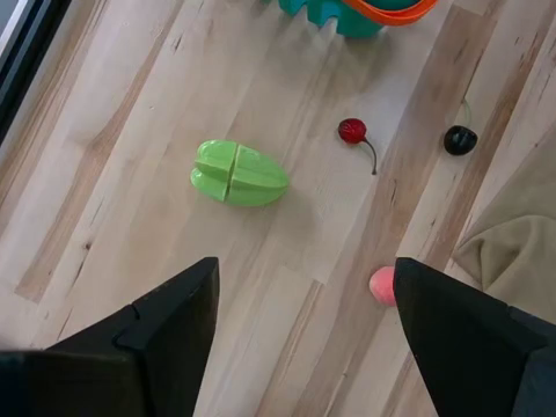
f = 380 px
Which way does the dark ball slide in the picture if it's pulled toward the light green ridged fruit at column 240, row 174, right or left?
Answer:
left
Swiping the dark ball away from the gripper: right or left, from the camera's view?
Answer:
right
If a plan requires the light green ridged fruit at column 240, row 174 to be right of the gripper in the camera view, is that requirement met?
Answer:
no
